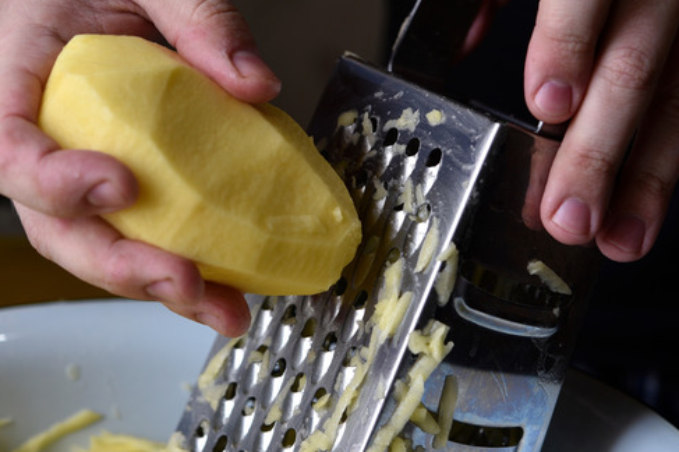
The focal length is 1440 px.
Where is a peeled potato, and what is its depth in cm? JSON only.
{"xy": [204, 166], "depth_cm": 41.8}
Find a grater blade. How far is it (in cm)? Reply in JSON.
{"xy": [335, 327], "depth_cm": 47.2}
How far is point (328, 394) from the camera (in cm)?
46.4
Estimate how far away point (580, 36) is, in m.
0.415
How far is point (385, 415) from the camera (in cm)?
44.3
